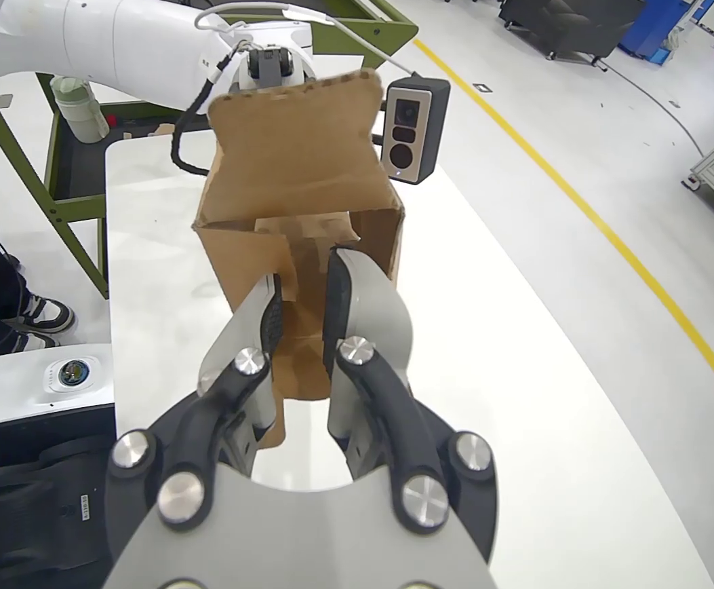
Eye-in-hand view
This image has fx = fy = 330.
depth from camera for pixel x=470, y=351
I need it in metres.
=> The depth is 0.463 m.
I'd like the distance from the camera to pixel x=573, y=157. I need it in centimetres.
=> Looks like 220.9 cm.
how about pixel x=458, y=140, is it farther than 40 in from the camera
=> Yes
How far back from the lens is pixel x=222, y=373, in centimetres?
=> Somewhere near 7.9 cm.
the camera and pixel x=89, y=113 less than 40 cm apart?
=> No
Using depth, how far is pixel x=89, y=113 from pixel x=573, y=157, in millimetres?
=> Best guess: 2611 mm.
